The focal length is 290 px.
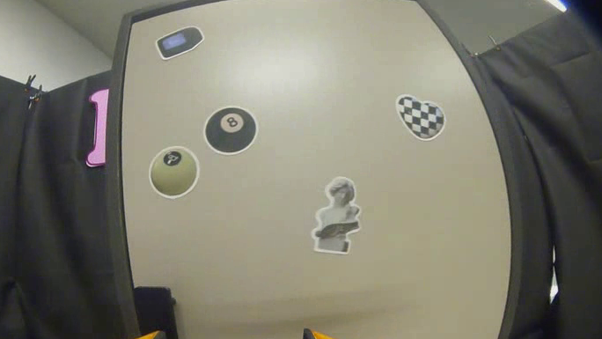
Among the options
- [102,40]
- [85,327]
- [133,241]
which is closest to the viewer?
[133,241]

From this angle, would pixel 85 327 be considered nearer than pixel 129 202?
No

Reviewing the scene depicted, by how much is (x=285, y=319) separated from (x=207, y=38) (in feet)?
1.022

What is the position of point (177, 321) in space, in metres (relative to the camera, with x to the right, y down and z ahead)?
(-0.098, 0.142, 0.185)

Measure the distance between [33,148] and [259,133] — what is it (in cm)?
115.9

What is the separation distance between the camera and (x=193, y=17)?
0.882 ft

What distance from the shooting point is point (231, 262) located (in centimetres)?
20.3

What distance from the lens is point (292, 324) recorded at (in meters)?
0.195

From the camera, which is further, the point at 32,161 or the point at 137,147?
the point at 32,161

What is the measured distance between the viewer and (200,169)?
0.723ft

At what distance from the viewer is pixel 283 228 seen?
214 millimetres

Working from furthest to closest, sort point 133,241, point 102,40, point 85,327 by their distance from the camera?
point 102,40 > point 85,327 > point 133,241

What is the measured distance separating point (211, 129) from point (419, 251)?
210 mm

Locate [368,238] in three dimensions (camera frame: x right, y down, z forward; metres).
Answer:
(0.056, 0.059, 0.217)

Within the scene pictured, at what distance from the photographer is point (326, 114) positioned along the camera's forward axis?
240 mm

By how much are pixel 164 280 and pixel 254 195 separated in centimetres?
11.0

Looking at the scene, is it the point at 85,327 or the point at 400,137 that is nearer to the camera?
the point at 400,137

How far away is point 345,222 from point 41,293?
3.600 ft

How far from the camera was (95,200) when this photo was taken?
76.5cm

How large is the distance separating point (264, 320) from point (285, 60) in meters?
0.261

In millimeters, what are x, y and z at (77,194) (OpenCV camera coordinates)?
(-769, 64, 757)

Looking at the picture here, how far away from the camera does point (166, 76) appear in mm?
243

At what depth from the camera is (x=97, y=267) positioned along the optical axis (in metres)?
0.693
